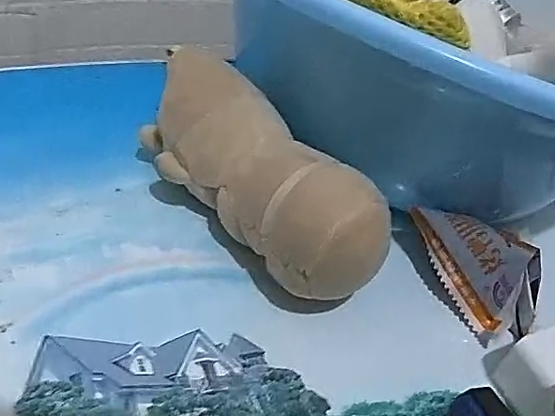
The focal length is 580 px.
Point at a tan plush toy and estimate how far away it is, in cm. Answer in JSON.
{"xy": [320, 224], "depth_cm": 17.5}
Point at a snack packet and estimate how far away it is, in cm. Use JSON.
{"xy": [487, 270], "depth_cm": 19.4}
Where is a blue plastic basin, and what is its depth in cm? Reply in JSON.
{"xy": [445, 127], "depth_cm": 18.6}
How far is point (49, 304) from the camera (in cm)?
18.7
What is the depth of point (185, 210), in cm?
22.9
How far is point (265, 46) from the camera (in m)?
0.219
